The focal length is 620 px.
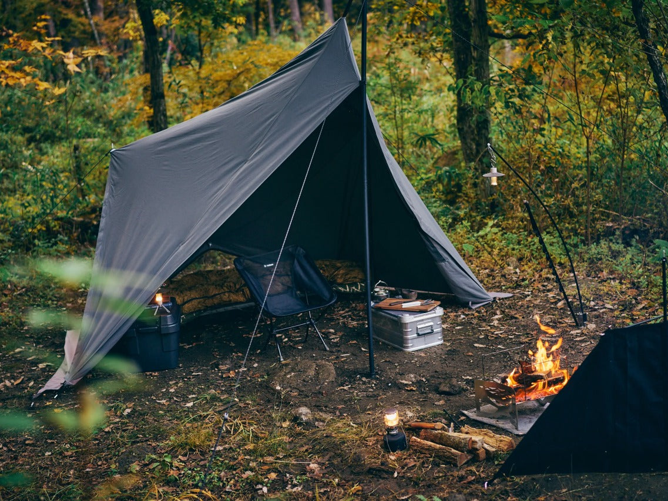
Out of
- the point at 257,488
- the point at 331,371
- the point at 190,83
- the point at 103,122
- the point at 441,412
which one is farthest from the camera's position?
the point at 103,122

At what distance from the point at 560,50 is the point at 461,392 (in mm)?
4353

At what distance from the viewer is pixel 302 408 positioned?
398 cm

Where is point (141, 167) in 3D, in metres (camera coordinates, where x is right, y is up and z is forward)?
(-1.56, 0.67, 5.05)

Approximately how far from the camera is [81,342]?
14.6ft

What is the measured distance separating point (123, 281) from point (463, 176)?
4964 mm

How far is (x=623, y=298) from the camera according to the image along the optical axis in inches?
213

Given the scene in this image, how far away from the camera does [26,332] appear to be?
5.93 meters

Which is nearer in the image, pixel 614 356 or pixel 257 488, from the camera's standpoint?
pixel 614 356

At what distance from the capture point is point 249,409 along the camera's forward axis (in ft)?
13.5

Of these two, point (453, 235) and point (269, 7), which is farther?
point (269, 7)

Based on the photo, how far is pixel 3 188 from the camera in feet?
31.3

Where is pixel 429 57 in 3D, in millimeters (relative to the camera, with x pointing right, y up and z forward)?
(1306, 2651, 8553)

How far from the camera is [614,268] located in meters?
6.02

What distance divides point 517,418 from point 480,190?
4710 millimetres

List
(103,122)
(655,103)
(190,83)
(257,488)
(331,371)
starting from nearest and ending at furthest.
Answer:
(257,488), (331,371), (655,103), (190,83), (103,122)

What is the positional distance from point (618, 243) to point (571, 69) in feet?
10.2

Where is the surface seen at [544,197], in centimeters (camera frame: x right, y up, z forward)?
(251, 64, 743)

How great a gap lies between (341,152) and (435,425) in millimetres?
3134

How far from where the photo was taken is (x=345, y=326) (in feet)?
18.6

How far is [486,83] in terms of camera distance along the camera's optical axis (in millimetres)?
6890

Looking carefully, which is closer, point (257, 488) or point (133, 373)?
point (257, 488)

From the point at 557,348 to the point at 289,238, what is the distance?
312cm
